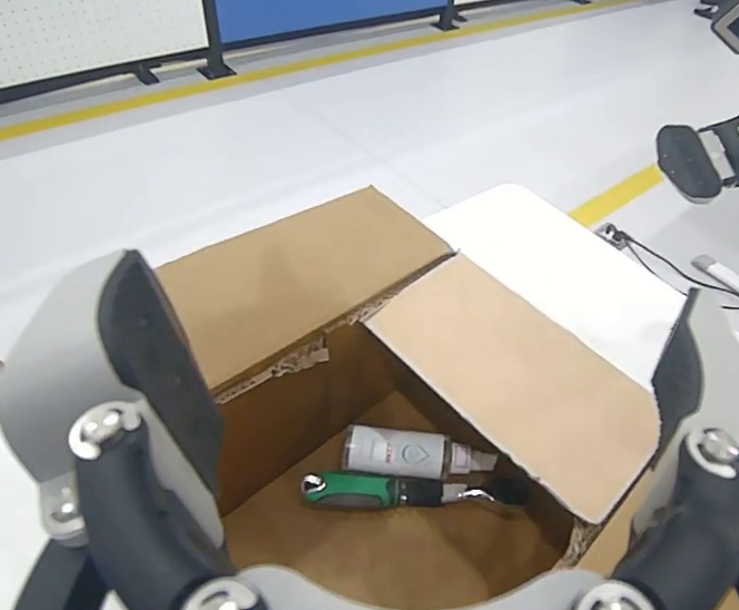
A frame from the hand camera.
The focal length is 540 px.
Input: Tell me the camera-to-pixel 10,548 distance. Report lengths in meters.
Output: About 0.5 m from the camera.
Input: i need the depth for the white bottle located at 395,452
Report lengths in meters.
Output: Depth: 0.5 m.
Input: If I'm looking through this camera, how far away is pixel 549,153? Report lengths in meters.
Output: It's about 2.2 m away.
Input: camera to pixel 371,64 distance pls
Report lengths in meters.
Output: Roughly 2.7 m.
